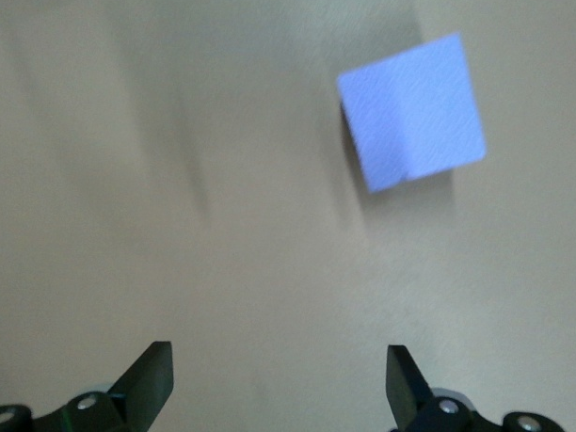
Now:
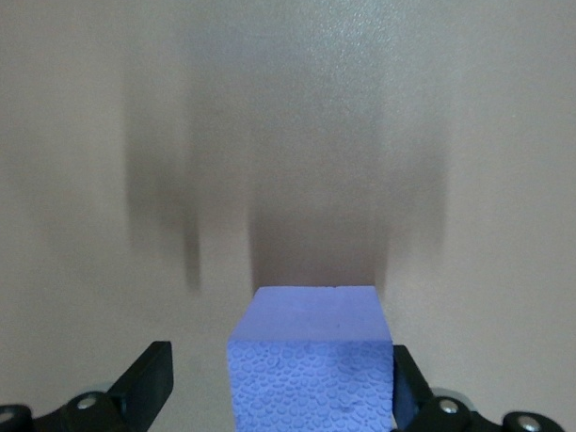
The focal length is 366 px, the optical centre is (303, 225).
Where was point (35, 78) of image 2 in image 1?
out of view
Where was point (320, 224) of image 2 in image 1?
[377, 26]
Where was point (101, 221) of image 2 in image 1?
[209, 79]
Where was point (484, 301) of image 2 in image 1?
[527, 49]
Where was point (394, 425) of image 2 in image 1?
on the gripper
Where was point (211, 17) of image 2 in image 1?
out of view
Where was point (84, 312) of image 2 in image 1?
[211, 159]
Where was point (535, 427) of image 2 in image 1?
on the gripper
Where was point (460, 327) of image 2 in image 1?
[513, 78]
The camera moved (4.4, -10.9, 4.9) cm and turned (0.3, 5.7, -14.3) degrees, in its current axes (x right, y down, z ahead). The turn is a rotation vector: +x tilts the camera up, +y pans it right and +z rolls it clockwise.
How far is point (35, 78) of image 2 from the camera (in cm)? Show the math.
Same point in image 1: out of view, so can't triangulate
Depth by eye ≈ 17.7 cm
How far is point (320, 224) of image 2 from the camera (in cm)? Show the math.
Same point in image 1: (377, 26)
Lens distortion: small
With the camera's turn undone = (377, 26) rotated by (-0.3, -5.7, 14.3) degrees = (385, 52)
Shift in y = 52 − 224 = -172 px
Pixels from centre = 52 − 225 = -173 px
Depth = (focal length × move down − pixels from centre × move ahead) / shift = (366 × (-10.9) − (-173) × 4.9) / (-172) = (-3989.4 − (-847.7)) / (-172) = -3141.7 / (-172) = 18.3 cm
